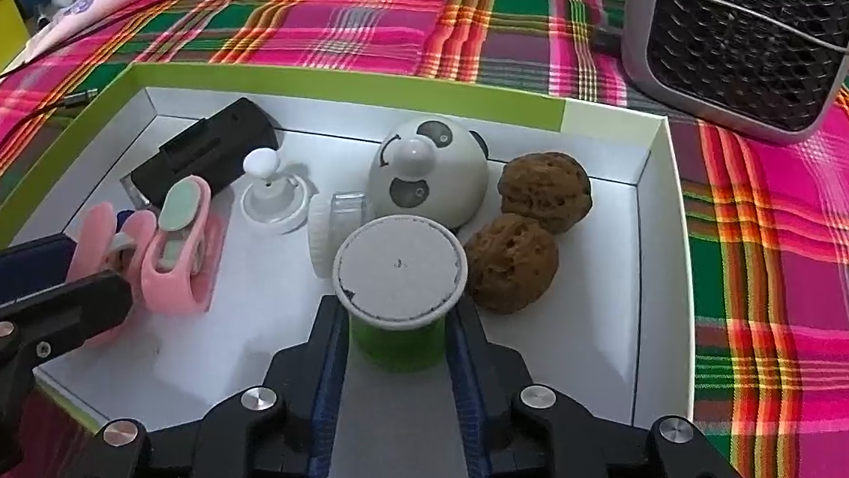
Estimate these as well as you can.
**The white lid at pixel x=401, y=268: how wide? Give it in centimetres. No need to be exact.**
3

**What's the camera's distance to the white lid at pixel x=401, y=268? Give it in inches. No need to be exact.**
4

